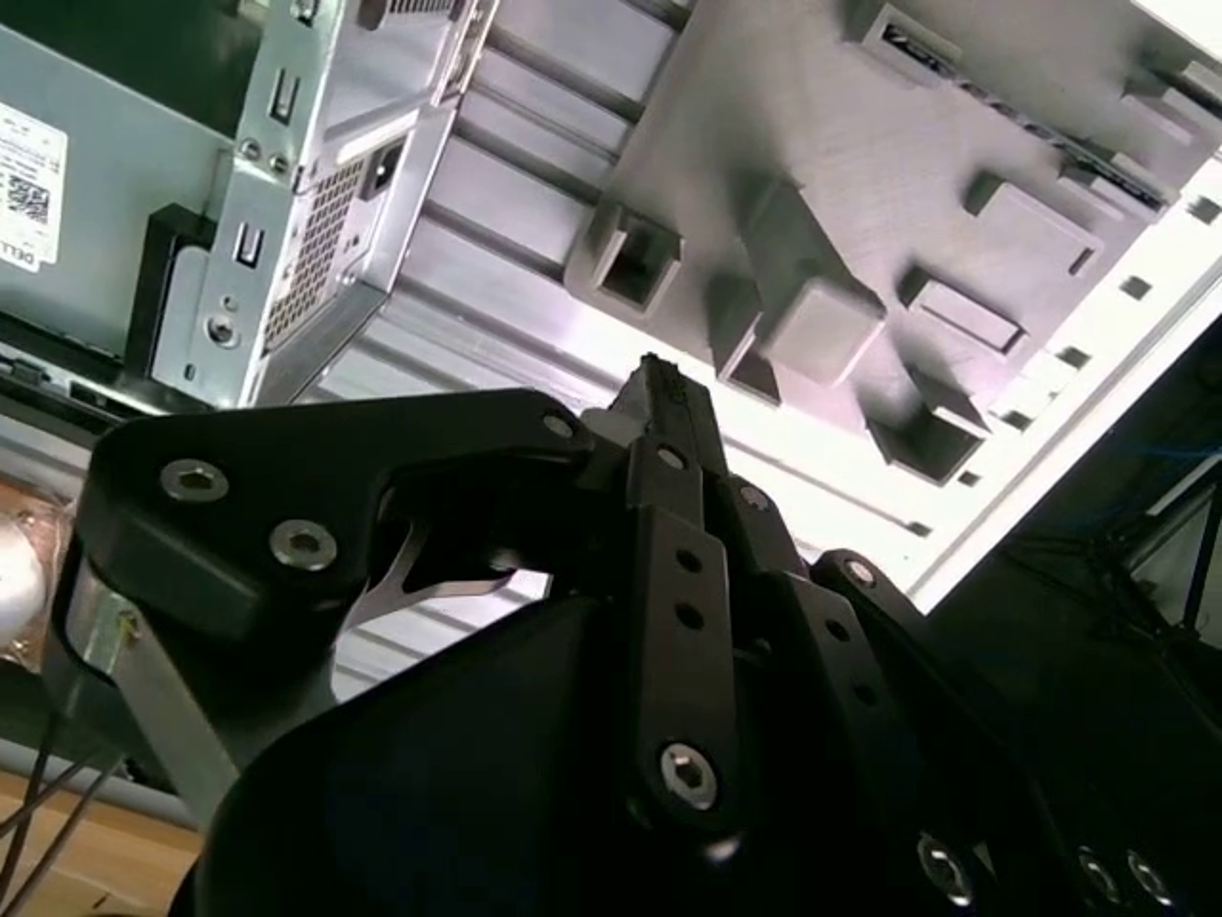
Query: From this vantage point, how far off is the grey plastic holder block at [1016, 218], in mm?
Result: 318 millimeters.
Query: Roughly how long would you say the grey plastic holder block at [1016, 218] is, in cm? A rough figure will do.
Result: 6 centimeters.
